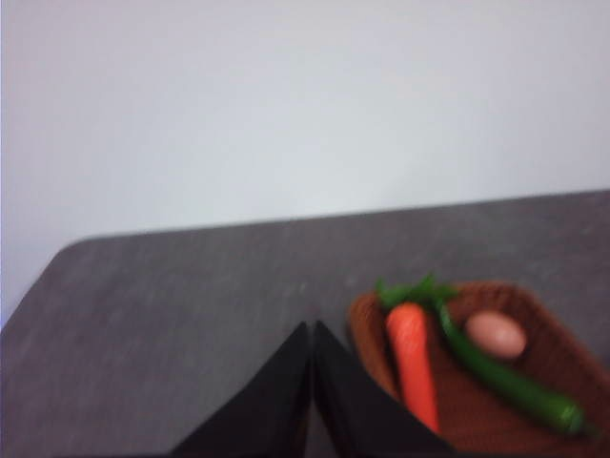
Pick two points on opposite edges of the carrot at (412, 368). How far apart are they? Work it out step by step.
Real size ≈ 2.9 cm
Opposite edges: (397, 371), (429, 366)
Size in pixels = √((429 - 397)² + (371 - 366)²) = 32 px
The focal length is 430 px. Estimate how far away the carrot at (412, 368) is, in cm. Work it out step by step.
Depth = focal length · real size / size in pixels = 430 · 2.9 / 32 = 39.0 cm
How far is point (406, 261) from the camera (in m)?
0.65
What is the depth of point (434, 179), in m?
0.78
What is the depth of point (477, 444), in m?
0.37
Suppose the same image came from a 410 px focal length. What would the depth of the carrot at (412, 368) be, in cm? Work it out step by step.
Depth = focal length · real size / size in pixels = 410 · 2.9 / 32 = 37.2 cm
